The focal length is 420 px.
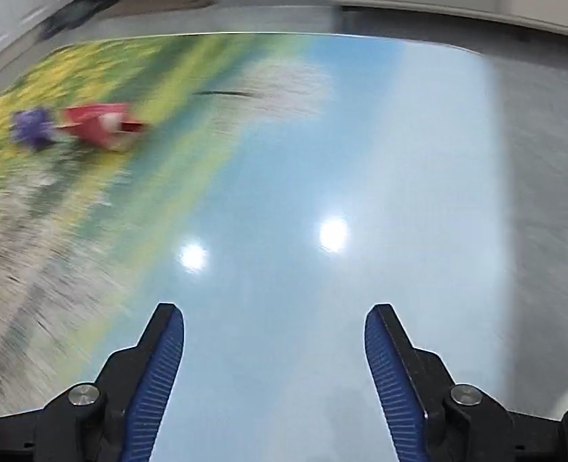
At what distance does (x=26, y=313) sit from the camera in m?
0.223

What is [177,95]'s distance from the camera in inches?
14.31

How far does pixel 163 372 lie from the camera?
94 mm

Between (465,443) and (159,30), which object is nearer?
(465,443)

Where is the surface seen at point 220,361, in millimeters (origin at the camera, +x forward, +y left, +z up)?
(196, 30, -63)

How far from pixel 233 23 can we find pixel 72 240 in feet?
5.404

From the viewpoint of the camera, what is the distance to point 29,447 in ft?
0.212

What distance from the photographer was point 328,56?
0.376m

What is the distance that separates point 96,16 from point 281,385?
259.0 cm

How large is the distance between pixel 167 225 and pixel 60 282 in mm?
80

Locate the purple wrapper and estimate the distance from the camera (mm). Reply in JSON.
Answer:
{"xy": [33, 127], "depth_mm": 324}

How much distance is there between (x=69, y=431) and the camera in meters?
0.064

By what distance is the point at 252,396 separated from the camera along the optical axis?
0.599ft

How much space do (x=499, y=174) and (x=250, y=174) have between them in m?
0.169

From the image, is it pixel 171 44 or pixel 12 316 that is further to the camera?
pixel 171 44

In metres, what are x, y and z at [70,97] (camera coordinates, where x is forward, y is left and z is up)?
(0.400, 0.234, 0.144)

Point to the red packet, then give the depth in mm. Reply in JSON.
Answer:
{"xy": [100, 125], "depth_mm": 298}

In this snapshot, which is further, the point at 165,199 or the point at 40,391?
the point at 165,199

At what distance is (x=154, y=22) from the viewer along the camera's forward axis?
70.79 inches
